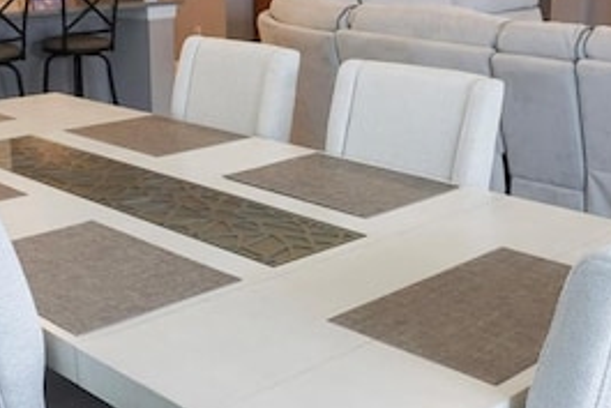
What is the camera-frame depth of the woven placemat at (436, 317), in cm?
145.4
